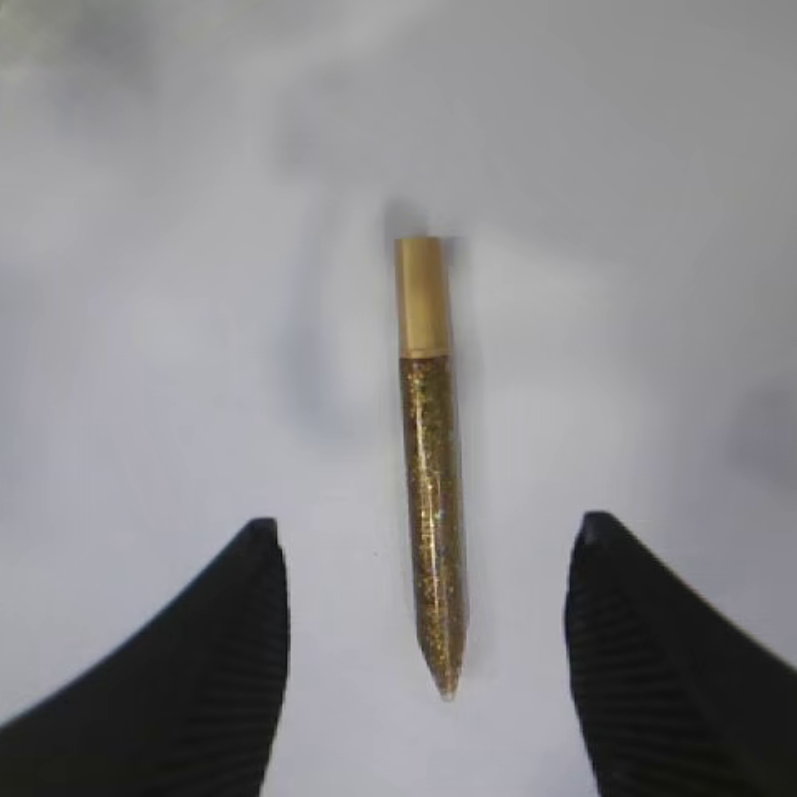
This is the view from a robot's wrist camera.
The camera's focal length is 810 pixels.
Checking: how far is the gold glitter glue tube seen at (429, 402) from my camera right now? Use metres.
0.219

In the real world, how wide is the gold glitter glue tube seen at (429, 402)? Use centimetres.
1.4

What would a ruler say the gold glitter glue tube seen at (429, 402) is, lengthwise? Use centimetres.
12.9

